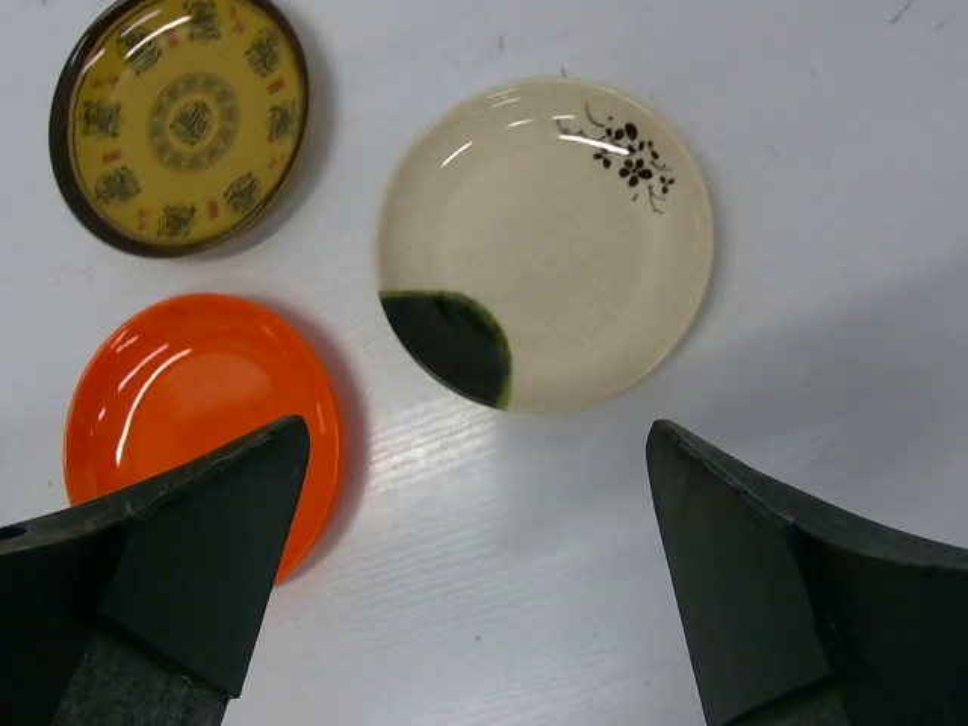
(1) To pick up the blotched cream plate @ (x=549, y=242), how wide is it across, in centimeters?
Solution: 15.2 cm
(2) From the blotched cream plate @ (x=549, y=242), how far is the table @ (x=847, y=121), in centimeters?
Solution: 14.0 cm
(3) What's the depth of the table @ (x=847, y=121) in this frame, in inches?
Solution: 10.1 in
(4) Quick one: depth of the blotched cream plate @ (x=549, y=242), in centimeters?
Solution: 27.7 cm
